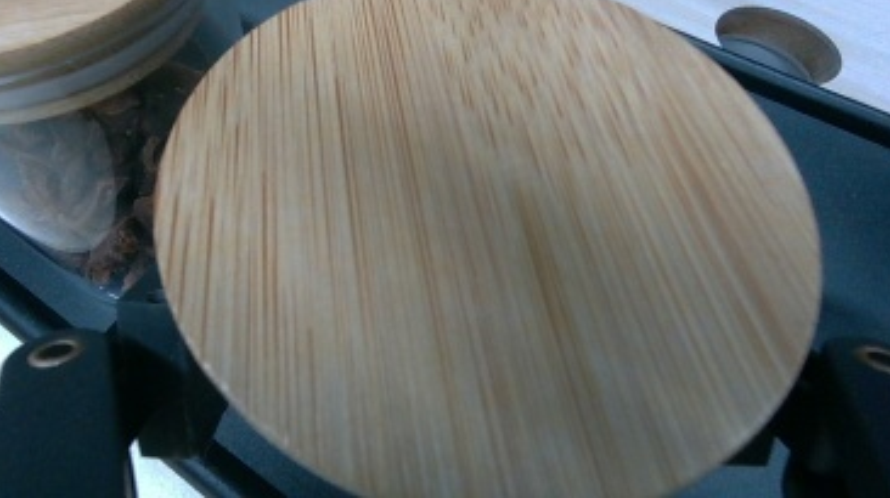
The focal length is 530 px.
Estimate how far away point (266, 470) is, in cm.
11.8
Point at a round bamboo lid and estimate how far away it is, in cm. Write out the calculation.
Pixel: (492, 231)
Endpoints: (154, 233), (818, 233)
Size in the image = 818 − 154 = 664 px
Physical size ≈ 8.6 cm
Distance from the camera = focal length × physical size ÷ size in the image = 530 × 8.6 ÷ 664 = 6.9 cm
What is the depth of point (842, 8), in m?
0.239
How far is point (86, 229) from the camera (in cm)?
11.2
